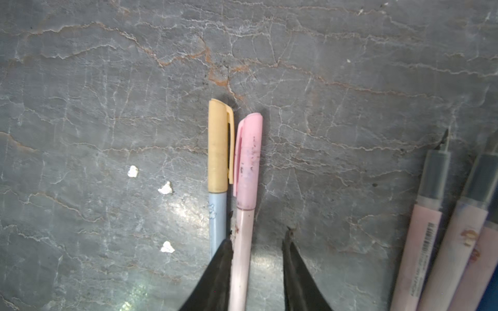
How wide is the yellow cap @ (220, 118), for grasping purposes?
1.7 cm
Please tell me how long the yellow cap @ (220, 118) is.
5.6 cm
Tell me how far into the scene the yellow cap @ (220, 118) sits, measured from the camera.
11.5 cm
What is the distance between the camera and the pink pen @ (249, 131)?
11.1 cm
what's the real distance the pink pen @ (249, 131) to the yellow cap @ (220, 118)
2.2 cm
